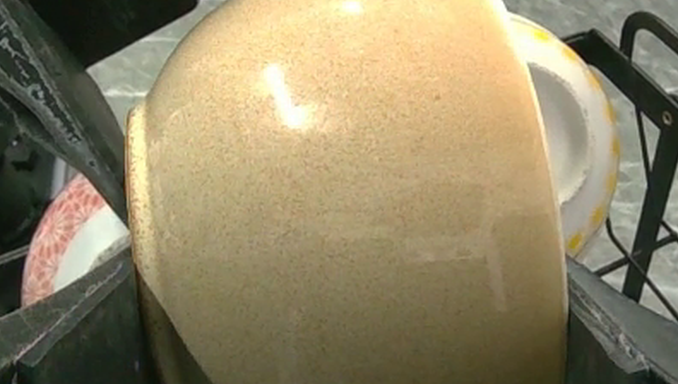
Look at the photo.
Question: Which has more distance from the camera: point (582, 350) or point (634, 86)?
1: point (634, 86)
2: point (582, 350)
Answer: 1

Question: In this picture, how far from the camera is point (202, 98)?
1: 0.245 meters
2: 0.121 meters
3: 0.060 meters
4: 0.030 meters
Answer: 2

Question: Straight-line distance, point (531, 184) to point (634, 86)?
1: 0.214 meters
2: 0.299 meters
3: 0.153 meters
Answer: 1

Question: Which has the larger distance to the camera, point (552, 28) or point (136, 143)?
1: point (552, 28)
2: point (136, 143)
Answer: 1

